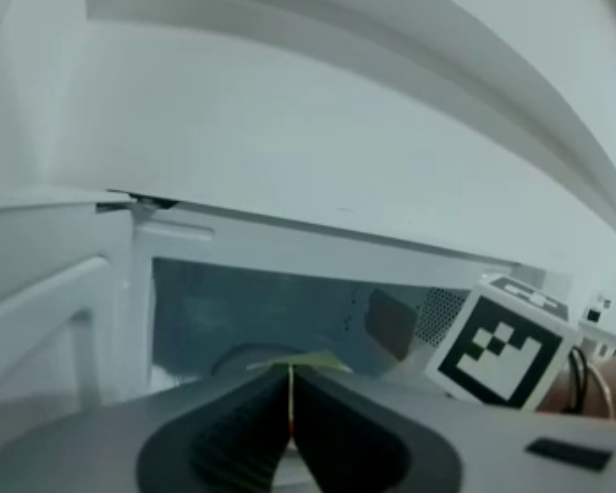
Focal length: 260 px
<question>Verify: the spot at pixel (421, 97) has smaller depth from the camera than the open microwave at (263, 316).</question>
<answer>no</answer>
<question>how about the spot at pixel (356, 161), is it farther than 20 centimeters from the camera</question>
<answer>yes</answer>
